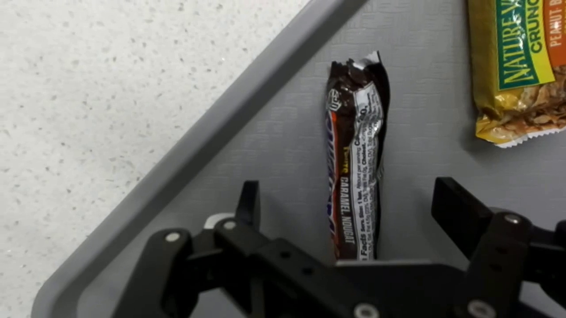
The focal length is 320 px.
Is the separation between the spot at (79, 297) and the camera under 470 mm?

Yes.

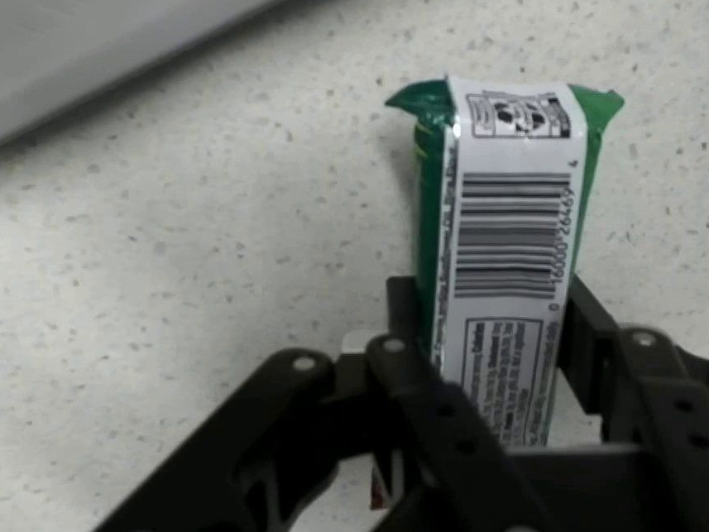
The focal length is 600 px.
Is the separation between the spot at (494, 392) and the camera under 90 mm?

No.

